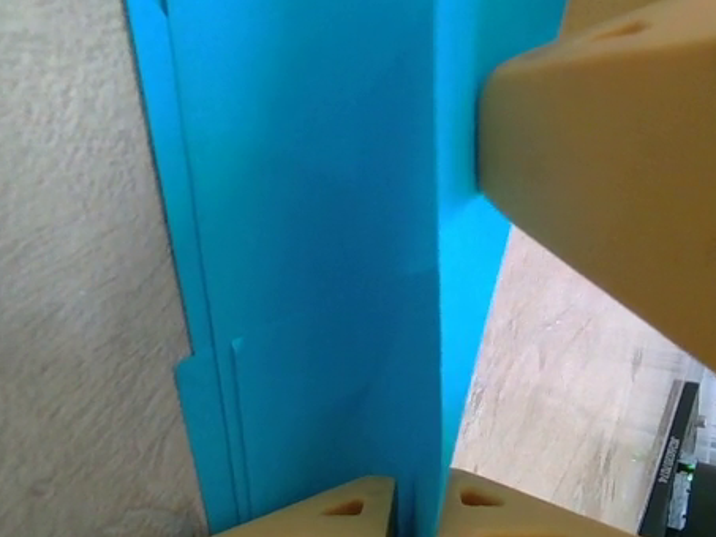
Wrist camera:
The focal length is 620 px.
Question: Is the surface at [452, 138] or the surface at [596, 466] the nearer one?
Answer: surface at [452, 138]

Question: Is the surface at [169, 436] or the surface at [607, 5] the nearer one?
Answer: surface at [169, 436]

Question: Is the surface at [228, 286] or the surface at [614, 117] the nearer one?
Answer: surface at [614, 117]

